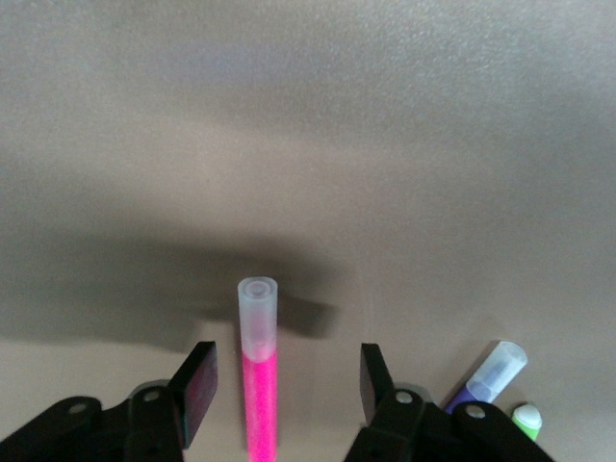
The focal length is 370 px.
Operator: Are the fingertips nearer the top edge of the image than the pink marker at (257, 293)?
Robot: no
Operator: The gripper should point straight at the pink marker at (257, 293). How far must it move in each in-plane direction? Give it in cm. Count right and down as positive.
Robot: -1.0, -4.2
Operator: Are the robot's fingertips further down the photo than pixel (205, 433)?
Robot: no
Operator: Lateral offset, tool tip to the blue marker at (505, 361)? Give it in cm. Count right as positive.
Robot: 11.0
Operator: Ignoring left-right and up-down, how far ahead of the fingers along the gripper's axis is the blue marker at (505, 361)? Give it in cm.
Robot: 2.6
